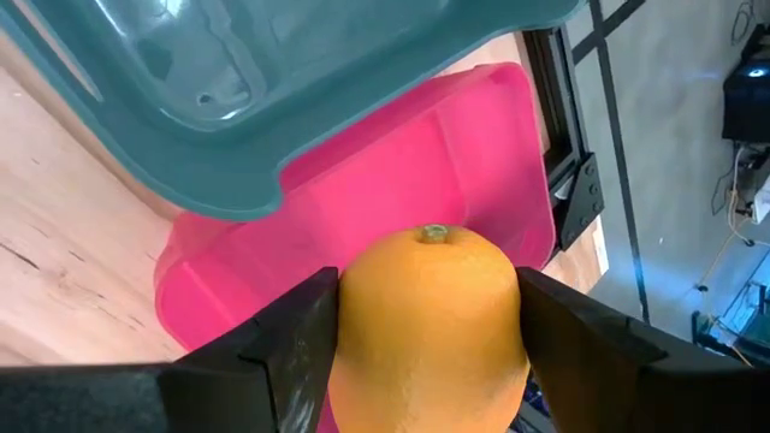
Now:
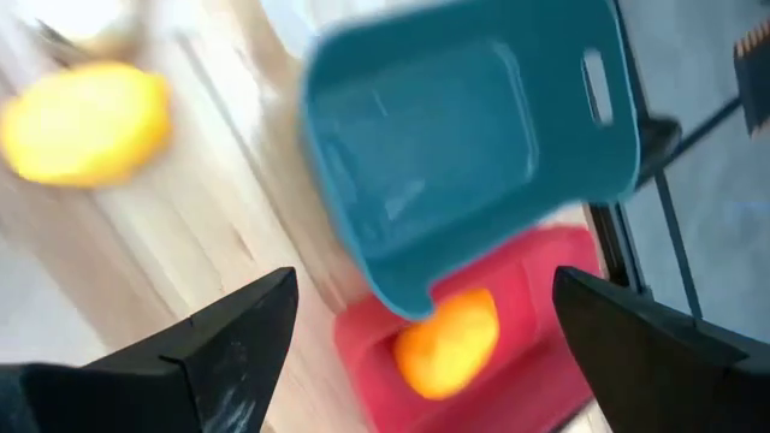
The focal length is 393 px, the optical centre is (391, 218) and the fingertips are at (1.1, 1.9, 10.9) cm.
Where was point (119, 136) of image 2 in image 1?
out of view
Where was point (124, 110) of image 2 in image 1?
out of view
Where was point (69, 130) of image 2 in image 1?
out of view
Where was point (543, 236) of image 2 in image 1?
[462, 76]
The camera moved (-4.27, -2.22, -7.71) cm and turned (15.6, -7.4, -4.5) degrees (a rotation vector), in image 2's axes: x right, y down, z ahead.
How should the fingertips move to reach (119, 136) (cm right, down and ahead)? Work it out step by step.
Match in image 1: out of view, so can't triangulate
Estimated depth ≈ 16.7 cm
Right of the camera = (x - centre x) × depth / focal length = (119 - 391) × 16.7 / 393 = -11.6 cm
Down from the camera = (y - centre y) × depth / focal length = (136 - 218) × 16.7 / 393 = -3.5 cm
From the fingertips = (right, down, depth) - fingertips = (-11.6, -3.5, 16.7) - (1.1, 1.9, 10.9) = (-12.7, -5.4, 5.8) cm
Would the fingertips close on that exact spot? no
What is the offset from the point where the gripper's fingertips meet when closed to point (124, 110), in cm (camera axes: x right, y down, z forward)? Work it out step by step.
Match in image 1: out of view, so can't triangulate
Estimated depth ≈ 16.8 cm
Right of the camera ≈ -11.6 cm
Down from the camera ≈ -4.7 cm
From the fingertips = (right, down, depth) - fingertips = (-11.6, -4.7, 16.8) - (1.1, 1.9, 10.9) = (-12.7, -6.6, 5.9) cm
Would the fingertips close on that exact spot? no
